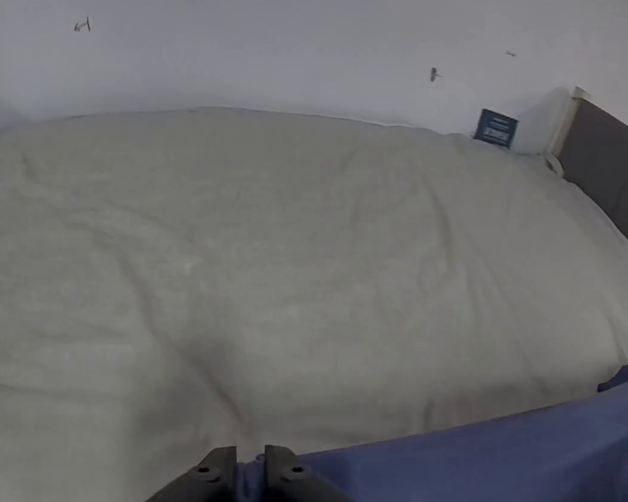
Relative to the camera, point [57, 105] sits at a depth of 0.738m.
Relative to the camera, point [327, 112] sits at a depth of 0.952m.
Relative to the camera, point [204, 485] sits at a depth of 0.074m.
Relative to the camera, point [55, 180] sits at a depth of 0.442m.
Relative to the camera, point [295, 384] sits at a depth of 0.269m.
